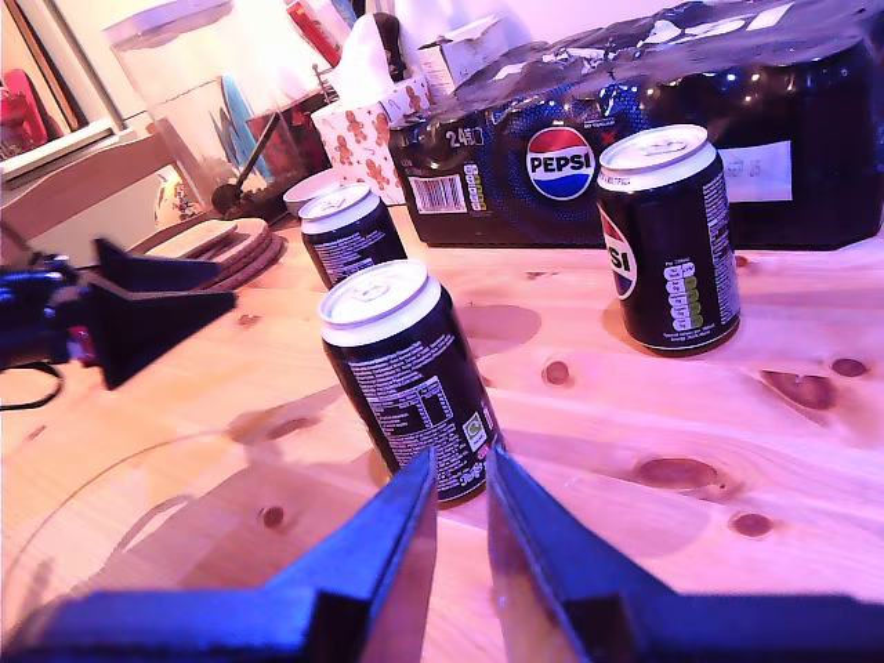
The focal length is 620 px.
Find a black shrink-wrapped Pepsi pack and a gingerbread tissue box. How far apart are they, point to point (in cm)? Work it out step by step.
Black shrink-wrapped Pepsi pack: at (781, 79), depth ≈ 36.8 cm
Gingerbread tissue box: at (354, 131), depth ≈ 74.6 cm
Difference across the image ≈ 32.2 cm
Depth difference = 74.6 - 36.8 = 37.8 cm
Distance = √(difference across the image² + depth difference²) = √(32.2² + 37.8²) = 49.7 cm
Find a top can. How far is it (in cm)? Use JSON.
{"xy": [658, 158], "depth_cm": 31.5}
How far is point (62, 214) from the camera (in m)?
0.851
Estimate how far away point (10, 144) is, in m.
1.856
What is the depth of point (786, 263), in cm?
40.6
